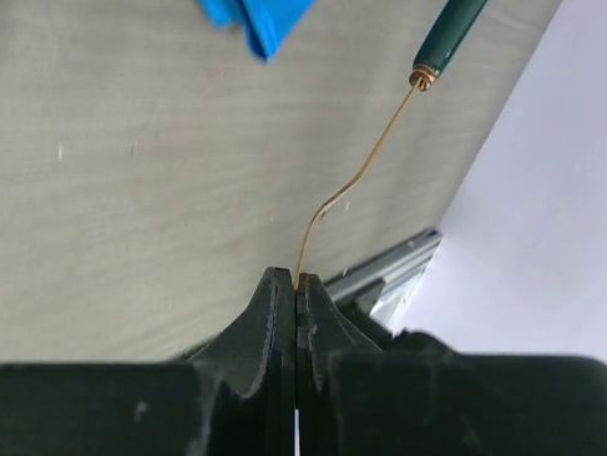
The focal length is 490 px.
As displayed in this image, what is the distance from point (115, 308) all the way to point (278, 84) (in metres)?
0.154

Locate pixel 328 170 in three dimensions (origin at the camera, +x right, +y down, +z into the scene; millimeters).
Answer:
(19, -44, 375)

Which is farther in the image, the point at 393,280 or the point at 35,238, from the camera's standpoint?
the point at 393,280

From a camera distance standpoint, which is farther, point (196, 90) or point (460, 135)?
point (460, 135)

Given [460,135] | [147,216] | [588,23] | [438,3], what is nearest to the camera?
[147,216]

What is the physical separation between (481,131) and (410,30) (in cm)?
34.2

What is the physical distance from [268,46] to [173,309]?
183 millimetres

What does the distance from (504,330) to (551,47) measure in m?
0.437

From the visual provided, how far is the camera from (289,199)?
35.6cm

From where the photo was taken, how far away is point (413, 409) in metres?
0.032

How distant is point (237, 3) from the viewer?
0.623 feet

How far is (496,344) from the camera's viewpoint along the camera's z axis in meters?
0.811

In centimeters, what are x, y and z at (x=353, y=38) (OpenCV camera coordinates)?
(3.1, -11.8, 30.2)

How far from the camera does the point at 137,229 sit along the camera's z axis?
0.251m

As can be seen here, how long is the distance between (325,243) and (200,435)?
16.64 inches

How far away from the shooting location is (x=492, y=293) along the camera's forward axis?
2.607ft

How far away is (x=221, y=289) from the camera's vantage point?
0.352m

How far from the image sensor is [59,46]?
6.63 inches

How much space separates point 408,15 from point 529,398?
34.9 centimetres

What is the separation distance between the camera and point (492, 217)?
763 millimetres

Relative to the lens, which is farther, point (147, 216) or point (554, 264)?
point (554, 264)

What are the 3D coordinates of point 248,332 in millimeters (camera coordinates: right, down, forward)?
(-11, 20, 96)

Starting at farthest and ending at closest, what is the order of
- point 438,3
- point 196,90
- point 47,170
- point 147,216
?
point 438,3, point 147,216, point 196,90, point 47,170
